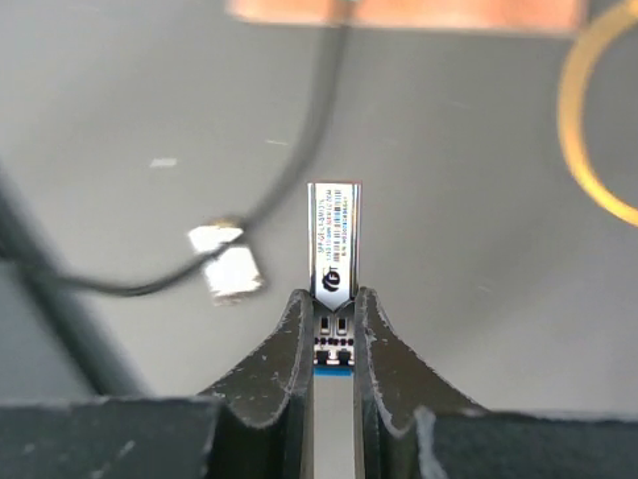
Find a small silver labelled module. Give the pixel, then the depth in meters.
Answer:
(334, 242), 0.134 meters

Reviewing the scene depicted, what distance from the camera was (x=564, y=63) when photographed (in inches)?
11.88

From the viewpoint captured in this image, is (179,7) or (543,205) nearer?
(543,205)

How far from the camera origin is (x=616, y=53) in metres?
0.293

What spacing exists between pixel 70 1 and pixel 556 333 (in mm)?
429

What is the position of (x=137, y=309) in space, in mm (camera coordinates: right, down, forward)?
(-134, 52, 392)

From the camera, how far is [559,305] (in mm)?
305

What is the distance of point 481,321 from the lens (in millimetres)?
318

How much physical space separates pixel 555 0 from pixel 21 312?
1.452ft

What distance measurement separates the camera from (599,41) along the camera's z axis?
0.966ft

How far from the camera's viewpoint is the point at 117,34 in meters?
0.396

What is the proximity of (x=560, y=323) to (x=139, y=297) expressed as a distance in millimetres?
293

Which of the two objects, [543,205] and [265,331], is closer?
[543,205]

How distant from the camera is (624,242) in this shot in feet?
0.963

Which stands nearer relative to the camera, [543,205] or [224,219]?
[543,205]

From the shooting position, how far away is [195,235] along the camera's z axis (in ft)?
1.231

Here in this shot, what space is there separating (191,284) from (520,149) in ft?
0.793

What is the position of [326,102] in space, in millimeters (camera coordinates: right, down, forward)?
(5, -92, 347)
